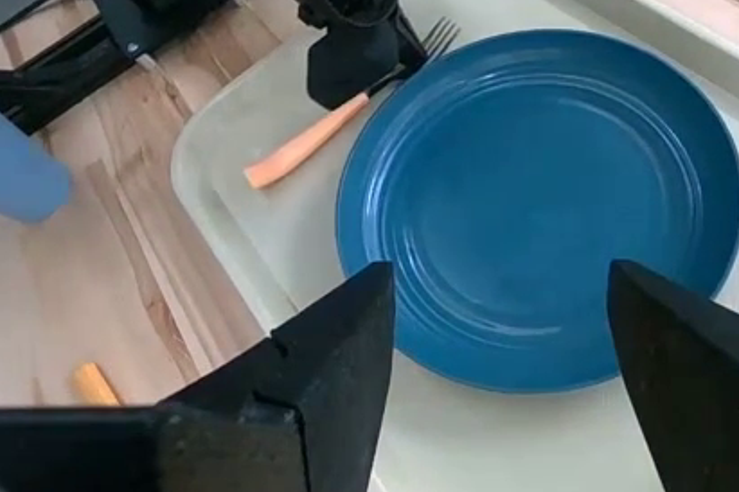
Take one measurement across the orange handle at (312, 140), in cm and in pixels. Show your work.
Real size ≈ 10.6 cm
Opposite edges: (248, 183), (364, 107)
Size in pixels = √((364 - 248)² + (183 - 107)²) = 139 px
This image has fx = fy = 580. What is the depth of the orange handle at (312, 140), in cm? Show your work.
Distance from the camera = focal length · real size / size in pixels = 580 · 10.6 / 139 = 44.2 cm
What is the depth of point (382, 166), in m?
0.401
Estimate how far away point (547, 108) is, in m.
0.406
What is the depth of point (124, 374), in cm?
39.6
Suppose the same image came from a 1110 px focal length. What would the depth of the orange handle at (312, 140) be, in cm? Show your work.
Distance from the camera = focal length · real size / size in pixels = 1110 · 10.6 / 139 = 84.6 cm
